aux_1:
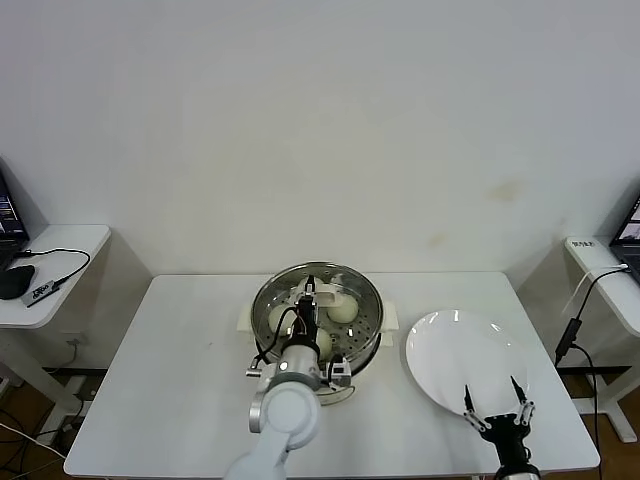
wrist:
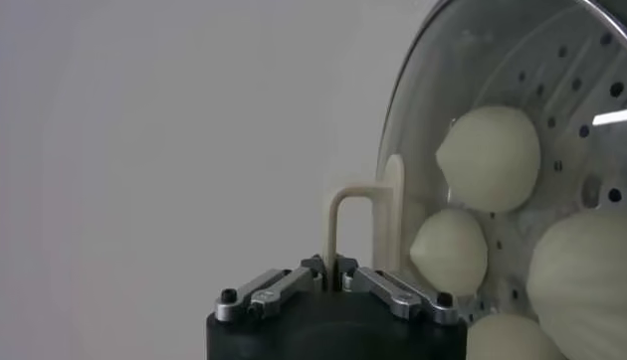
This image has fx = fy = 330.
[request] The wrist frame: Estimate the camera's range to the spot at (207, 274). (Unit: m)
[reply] The spot at (207, 274) is at a depth of 0.510 metres.
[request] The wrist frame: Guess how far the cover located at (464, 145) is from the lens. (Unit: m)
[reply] Measured from the camera, the cover located at (464, 145) is 0.227 metres away.
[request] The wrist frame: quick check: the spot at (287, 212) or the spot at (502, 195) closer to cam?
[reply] Comparing how far the spot at (287, 212) and the spot at (502, 195) are from the camera, the nearer is the spot at (502, 195).
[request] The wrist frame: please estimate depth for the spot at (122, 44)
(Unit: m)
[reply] The camera is separated from the spot at (122, 44) by 0.484 metres.
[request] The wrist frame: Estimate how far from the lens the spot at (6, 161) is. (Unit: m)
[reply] The range from the camera to the spot at (6, 161) is 0.495 metres.
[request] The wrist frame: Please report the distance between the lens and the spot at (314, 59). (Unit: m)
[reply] Relative to the camera, the spot at (314, 59) sits at a depth of 0.492 metres.
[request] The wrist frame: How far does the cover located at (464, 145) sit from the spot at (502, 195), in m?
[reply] The real-world distance between the spot at (502, 195) and the cover located at (464, 145) is approximately 0.042 metres.
